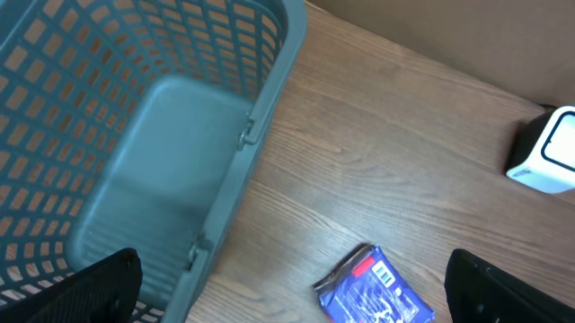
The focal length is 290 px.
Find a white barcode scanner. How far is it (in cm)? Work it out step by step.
Position in the image: (542, 158)
Endpoints: (540, 116), (540, 191)
Span in the image = 191 - 116 = 75 px
True span ≈ 13.1 cm
Depth = focal length * true span / span in the image = 290 * 13.1 / 75 = 50.7 cm
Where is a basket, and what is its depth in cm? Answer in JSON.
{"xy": [142, 81], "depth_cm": 50.0}
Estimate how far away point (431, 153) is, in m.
0.533
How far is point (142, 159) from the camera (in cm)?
50.5
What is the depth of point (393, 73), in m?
0.572
